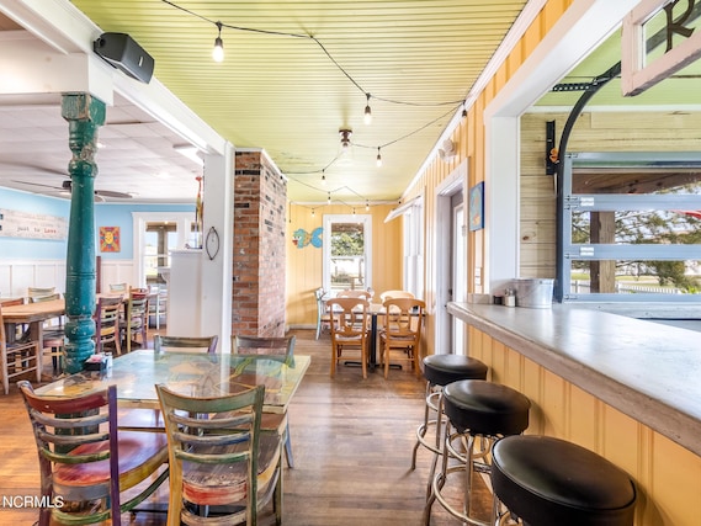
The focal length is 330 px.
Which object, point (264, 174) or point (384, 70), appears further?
point (264, 174)

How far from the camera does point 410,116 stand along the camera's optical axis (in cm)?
279

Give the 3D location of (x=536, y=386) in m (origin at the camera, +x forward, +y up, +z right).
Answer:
(1.53, -0.56, 0.85)

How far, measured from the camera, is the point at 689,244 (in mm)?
2140

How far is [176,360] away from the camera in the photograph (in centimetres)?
206

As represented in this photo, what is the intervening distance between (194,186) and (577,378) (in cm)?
560

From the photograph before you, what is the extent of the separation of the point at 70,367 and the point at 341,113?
8.25 ft

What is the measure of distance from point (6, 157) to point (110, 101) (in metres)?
3.03

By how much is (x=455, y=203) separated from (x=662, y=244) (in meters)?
1.73

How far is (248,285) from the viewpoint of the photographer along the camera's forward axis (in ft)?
11.6

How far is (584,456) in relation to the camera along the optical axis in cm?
96

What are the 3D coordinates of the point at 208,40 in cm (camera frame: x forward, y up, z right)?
(184, 124, -79)

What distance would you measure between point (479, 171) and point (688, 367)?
171 centimetres

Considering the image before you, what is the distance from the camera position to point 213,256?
3.35 meters

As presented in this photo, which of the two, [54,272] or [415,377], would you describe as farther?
[54,272]

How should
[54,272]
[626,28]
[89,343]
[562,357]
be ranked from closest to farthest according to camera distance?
[562,357] < [626,28] < [89,343] < [54,272]

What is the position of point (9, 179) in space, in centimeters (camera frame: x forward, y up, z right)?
(470, 119, -486)

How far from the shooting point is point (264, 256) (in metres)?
3.76

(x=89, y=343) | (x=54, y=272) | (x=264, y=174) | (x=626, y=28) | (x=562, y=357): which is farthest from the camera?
(x=54, y=272)

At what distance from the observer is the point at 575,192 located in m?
2.32

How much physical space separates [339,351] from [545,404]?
321 cm

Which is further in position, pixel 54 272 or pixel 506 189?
pixel 54 272

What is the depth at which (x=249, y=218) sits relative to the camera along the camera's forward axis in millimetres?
3558
